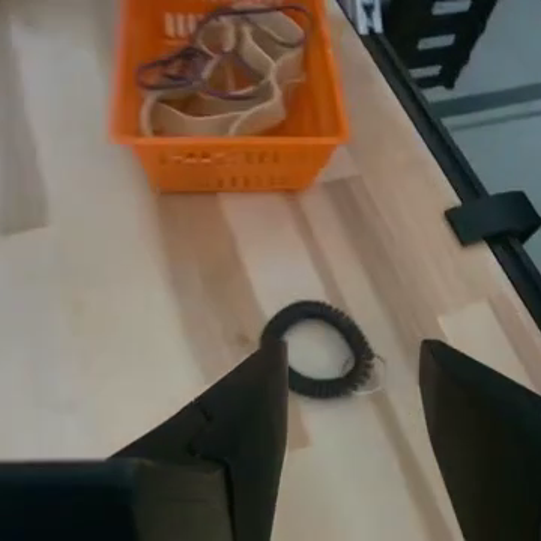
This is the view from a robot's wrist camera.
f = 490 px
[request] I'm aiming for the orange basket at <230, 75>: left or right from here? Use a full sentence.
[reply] With respect to the fingers, the orange basket at <230, 75> is located on the left.
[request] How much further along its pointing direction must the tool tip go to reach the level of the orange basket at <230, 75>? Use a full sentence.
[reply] Moving straight along its axis, the tool tip reaches the level of the orange basket at <230, 75> after 210 millimeters.
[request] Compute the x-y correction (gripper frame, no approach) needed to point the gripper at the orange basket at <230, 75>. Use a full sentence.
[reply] The sideways and vertical offset from the gripper's axis to the orange basket at <230, 75> is 61 millimeters to the left and 68 millimeters up.
